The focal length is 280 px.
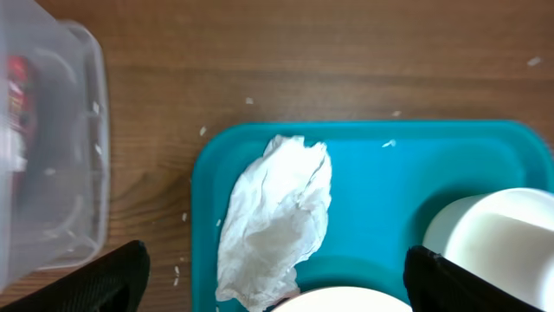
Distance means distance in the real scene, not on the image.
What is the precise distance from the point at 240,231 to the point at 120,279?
0.141m

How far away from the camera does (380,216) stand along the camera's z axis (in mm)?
240

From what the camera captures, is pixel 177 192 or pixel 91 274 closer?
pixel 91 274

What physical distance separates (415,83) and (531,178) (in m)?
0.131

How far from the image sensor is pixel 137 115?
0.233m

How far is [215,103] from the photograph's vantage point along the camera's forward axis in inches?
9.34

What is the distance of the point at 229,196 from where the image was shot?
231 millimetres

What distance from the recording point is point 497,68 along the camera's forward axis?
0.254m

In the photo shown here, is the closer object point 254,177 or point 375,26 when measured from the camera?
point 254,177

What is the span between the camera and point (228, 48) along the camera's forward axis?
0.787 feet

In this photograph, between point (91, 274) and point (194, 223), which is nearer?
point (91, 274)

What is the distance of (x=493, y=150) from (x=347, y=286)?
17.7 cm

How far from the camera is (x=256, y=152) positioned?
0.769ft

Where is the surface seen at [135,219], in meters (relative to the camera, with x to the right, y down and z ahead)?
(-0.117, 0.052, 0.230)

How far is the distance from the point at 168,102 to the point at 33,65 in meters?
0.095

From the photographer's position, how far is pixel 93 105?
228 millimetres

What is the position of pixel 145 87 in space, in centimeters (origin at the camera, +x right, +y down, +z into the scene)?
(-11.1, -5.8, 23.4)

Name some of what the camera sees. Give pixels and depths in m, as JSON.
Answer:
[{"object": "tub", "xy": [86, 130], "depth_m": 0.226}, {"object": "wooden table", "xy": [302, 60], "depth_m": 0.243}]
